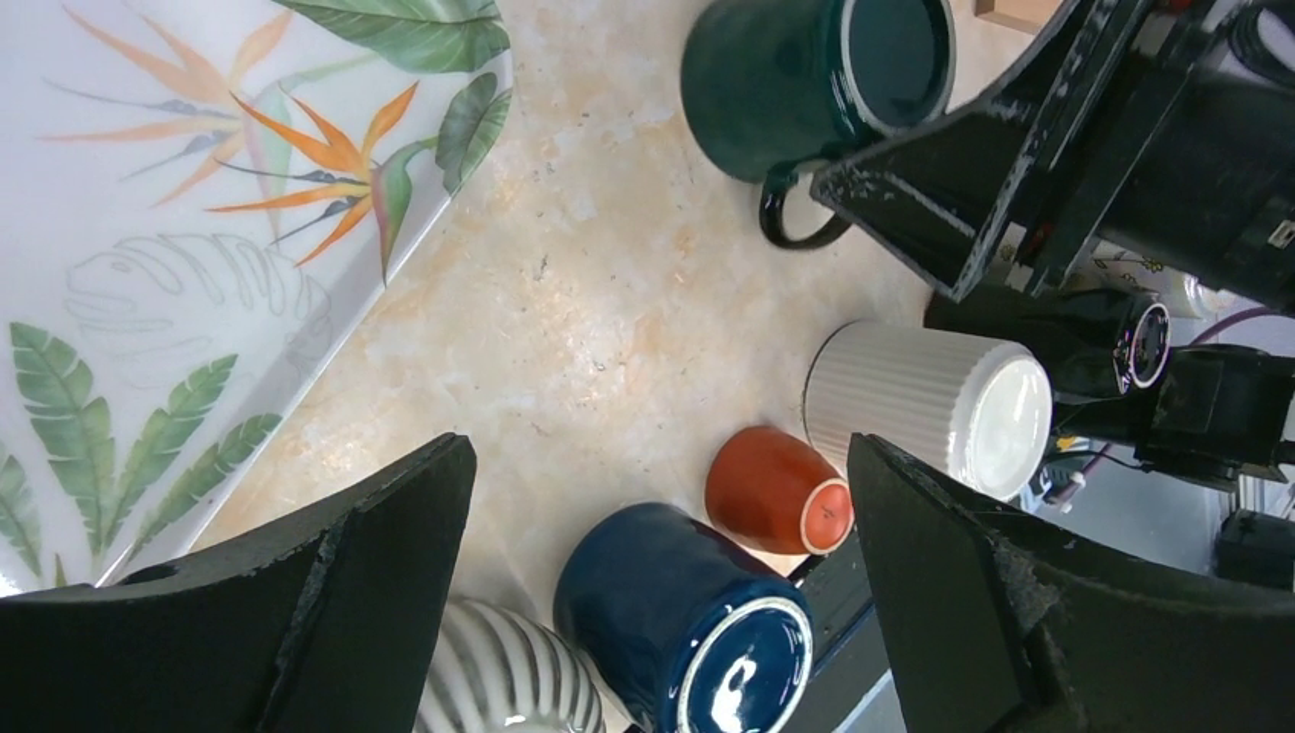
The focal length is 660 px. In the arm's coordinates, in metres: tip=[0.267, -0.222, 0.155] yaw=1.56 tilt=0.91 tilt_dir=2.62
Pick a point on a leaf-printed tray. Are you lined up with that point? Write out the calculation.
Leaf-printed tray: at (245, 144)
Spot straight below the gripper: (471, 382)
Offset right in the image ≈ -0.074 m
Offset up in the image ≈ 0.083 m
Image right, in the arm's axes = (cos(yaw), sin(yaw)) = (cos(1.56), sin(1.56)) = (0.011, 1.000)
Image up, in the arm's axes = (-sin(yaw), cos(yaw)) = (-1.000, 0.011)
Move = offset right × image right + offset up × image up = -0.074 × (0.011, 1.000) + 0.083 × (-1.000, 0.011) = (-0.084, -0.073) m
New position = tip + move = (0.267, -0.222) + (-0.084, -0.073) = (0.183, -0.295) m
Length of the move = √((-0.084)² + (-0.073)²) = 0.111 m
Lined up (within 0.02 m)? 0.111 ≥ 0.02, so no
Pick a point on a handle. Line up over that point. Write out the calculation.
Handle: at (779, 182)
Spot straight below the gripper: (471, 382)
Offset right in the image ≈ 0.139 m
Offset up in the image ≈ 0.089 m
Image right, in the arm's axes = (cos(yaw), sin(yaw)) = (cos(1.56), sin(1.56)) = (0.011, 1.000)
Image up, in the arm's axes = (-sin(yaw), cos(yaw)) = (-1.000, 0.011)
Move = offset right × image right + offset up × image up = 0.139 × (0.011, 1.000) + 0.089 × (-1.000, 0.011) = (-0.087, 0.140) m
New position = tip + move = (0.267, -0.222) + (-0.087, 0.140) = (0.180, -0.082) m
Length of the move = √((-0.087)² + 0.140²) = 0.165 m
Lined up before the move (within 0.02 m)? 0.165 ≥ 0.02, so no
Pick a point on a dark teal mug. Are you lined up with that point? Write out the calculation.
Dark teal mug: at (816, 75)
Spot straight below the gripper: (471, 382)
Offset right in the image ≈ 0.108 m
Offset up in the image ≈ 0.117 m
Image right, in the arm's axes = (cos(yaw), sin(yaw)) = (cos(1.56), sin(1.56)) = (0.011, 1.000)
Image up, in the arm's axes = (-sin(yaw), cos(yaw)) = (-1.000, 0.011)
Move = offset right × image right + offset up × image up = 0.108 × (0.011, 1.000) + 0.117 × (-1.000, 0.011) = (-0.116, 0.109) m
New position = tip + move = (0.267, -0.222) + (-0.116, 0.109) = (0.151, -0.113) m
Length of the move = √((-0.116)² + 0.109²) = 0.159 m
Lined up (within 0.02 m)? 0.159 ≥ 0.02, so no
